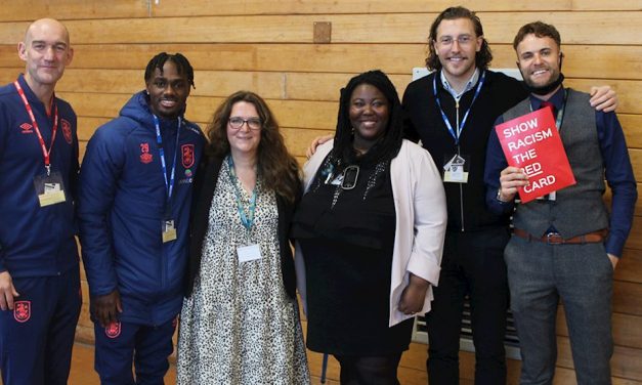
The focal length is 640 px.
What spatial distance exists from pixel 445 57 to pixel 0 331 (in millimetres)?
1912

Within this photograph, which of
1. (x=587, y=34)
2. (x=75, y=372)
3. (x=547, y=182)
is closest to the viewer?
(x=547, y=182)

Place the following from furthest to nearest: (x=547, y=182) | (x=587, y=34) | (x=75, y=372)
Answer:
(x=75, y=372) > (x=587, y=34) > (x=547, y=182)

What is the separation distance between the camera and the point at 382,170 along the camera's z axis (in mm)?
2240

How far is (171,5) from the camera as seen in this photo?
353cm

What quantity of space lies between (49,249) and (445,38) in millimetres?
1647

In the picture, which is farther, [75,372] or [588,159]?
[75,372]

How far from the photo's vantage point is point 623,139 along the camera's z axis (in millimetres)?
2223

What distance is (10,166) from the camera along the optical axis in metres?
2.20

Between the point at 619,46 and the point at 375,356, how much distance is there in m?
1.65

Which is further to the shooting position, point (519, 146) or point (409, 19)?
point (409, 19)

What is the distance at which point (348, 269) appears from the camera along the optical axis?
87.3 inches

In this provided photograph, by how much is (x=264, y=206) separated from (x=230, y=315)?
1.39ft

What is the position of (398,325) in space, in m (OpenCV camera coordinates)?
(0.28, 0.47, 2.26)

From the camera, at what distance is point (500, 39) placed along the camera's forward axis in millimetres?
2854

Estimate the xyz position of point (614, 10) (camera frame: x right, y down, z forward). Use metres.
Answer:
(1.23, -0.76, 2.65)

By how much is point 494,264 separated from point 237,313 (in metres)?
0.97

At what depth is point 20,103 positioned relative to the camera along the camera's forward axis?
7.33 feet

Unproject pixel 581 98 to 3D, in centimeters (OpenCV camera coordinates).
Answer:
(92, -33, 225)

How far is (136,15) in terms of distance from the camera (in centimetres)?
362

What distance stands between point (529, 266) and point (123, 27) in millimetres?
2649

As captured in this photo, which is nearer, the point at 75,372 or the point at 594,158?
the point at 594,158

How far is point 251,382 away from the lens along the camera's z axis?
7.87 ft
